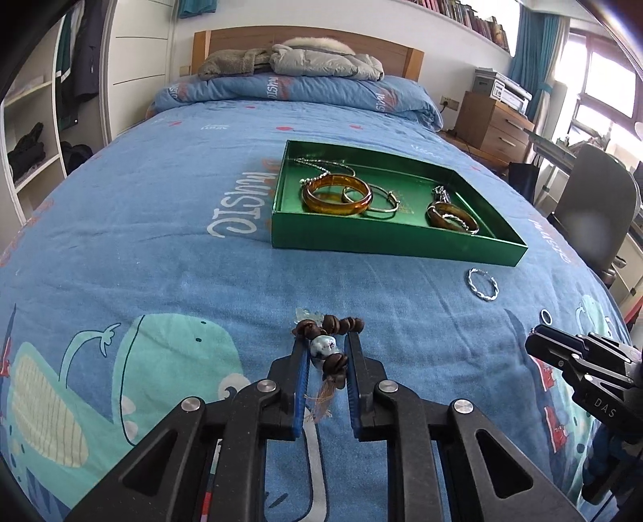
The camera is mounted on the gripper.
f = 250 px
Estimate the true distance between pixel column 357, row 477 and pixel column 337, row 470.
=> 1.2 centimeters
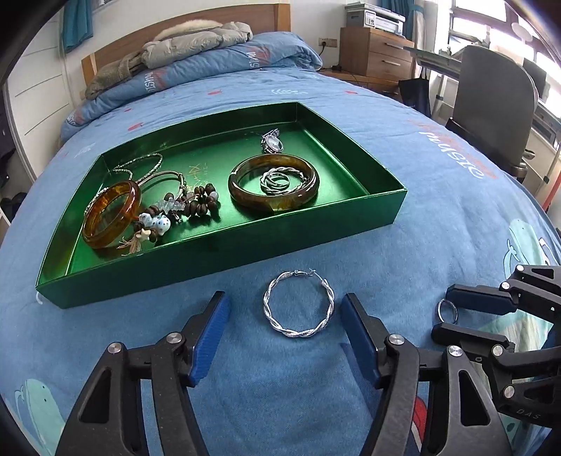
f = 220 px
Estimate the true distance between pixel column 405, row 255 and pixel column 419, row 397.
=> 9.7 centimeters
